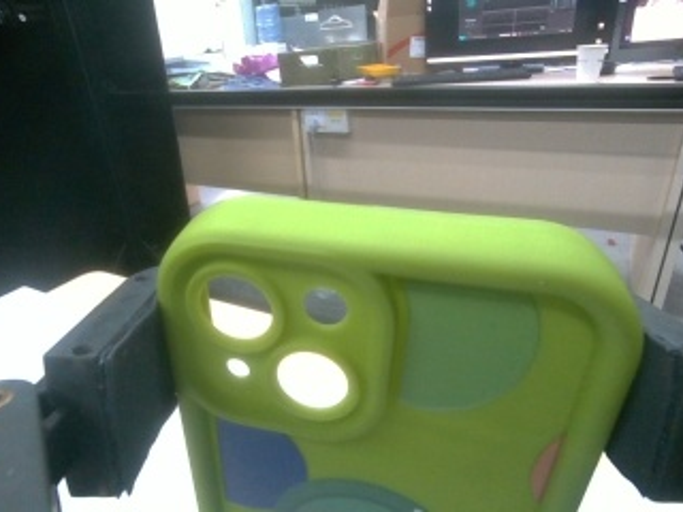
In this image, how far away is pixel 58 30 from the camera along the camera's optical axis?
50.05 inches

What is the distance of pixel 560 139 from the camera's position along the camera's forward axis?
54.67 inches

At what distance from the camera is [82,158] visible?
1443 mm

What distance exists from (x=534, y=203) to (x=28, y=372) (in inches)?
57.07

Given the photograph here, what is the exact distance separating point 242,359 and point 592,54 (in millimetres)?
1555

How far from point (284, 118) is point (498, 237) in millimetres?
1739

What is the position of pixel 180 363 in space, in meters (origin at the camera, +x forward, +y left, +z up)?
(0.084, 0.030, -0.020)

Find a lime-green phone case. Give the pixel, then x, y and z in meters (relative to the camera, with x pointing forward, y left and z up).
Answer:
(402, 363), at (0.078, -0.010, -0.018)

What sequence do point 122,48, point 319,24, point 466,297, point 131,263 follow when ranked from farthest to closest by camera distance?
point 319,24
point 131,263
point 122,48
point 466,297

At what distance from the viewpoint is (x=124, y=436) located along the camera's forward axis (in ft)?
0.23

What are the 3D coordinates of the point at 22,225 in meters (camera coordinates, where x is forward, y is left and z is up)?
(1.267, 0.905, 0.088)

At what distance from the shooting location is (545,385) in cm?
7.5

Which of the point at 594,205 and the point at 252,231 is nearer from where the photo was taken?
the point at 252,231

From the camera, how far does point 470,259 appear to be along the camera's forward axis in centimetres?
6.8

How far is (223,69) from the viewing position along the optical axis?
2.01 meters

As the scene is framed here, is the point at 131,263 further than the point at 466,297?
Yes

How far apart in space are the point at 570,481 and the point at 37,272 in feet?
5.09

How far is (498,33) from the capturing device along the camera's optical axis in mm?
1704
